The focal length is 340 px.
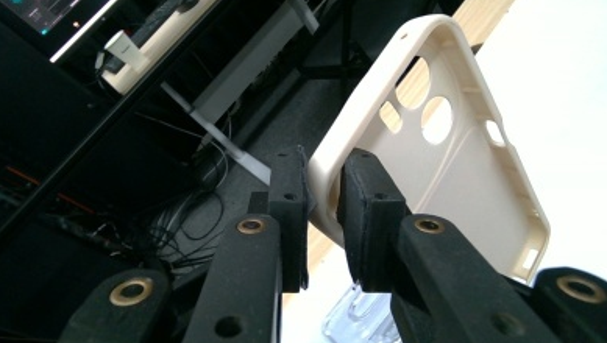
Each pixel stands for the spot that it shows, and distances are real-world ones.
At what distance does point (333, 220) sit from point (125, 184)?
1734mm

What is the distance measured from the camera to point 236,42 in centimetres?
174.3

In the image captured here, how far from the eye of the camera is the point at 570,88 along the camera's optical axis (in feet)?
1.126

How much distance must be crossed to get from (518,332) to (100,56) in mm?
1583

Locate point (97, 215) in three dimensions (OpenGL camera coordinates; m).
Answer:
(-1.006, -0.218, -1.632)

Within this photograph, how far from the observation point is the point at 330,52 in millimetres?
1067

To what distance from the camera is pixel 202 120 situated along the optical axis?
1559mm

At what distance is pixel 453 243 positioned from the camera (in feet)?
0.218

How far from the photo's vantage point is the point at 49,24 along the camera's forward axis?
1.146m

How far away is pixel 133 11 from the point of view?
1434 millimetres

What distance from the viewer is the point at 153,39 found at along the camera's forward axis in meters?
1.134

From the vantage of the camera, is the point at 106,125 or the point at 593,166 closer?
the point at 593,166

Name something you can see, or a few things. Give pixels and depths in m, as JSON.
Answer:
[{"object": "tray", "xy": [353, 323], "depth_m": 0.324}]

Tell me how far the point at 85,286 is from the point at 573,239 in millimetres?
1475

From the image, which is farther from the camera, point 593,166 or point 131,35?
point 131,35

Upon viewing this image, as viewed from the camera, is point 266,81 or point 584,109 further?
point 266,81

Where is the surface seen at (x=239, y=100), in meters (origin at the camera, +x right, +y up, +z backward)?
(-0.405, 0.449, -2.148)
